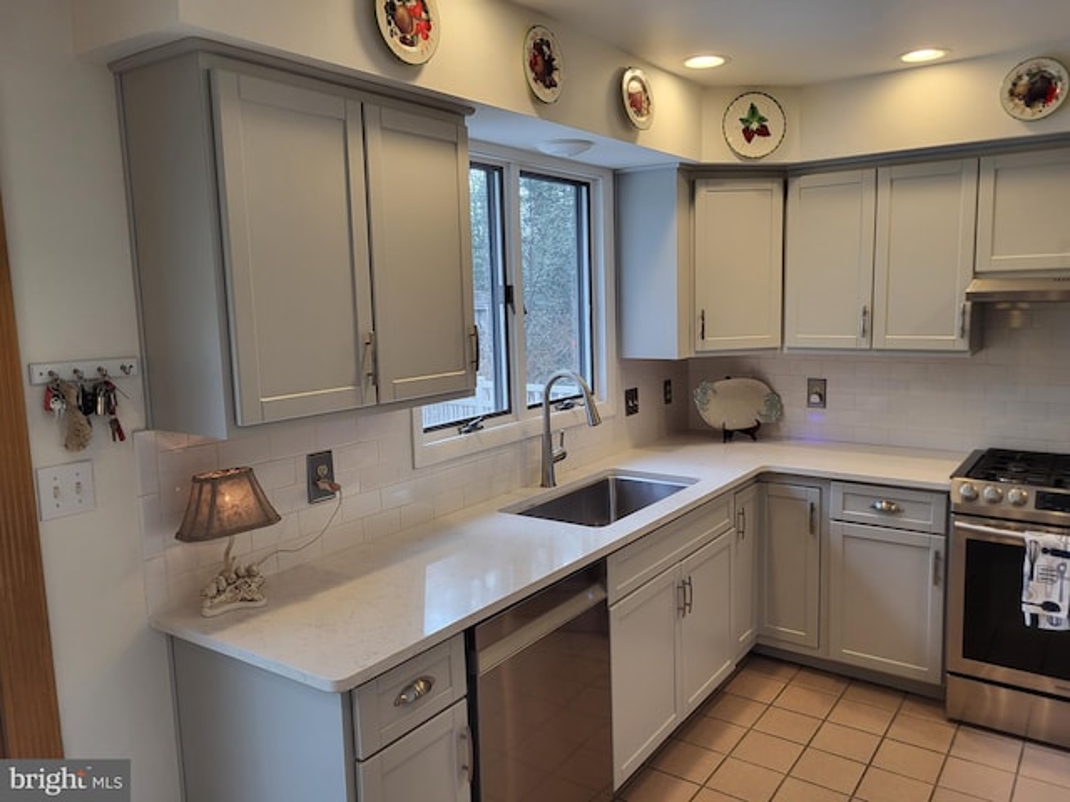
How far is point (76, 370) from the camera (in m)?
1.723
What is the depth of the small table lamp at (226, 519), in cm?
183.3
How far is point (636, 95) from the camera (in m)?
2.786
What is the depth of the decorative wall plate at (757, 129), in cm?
327.7
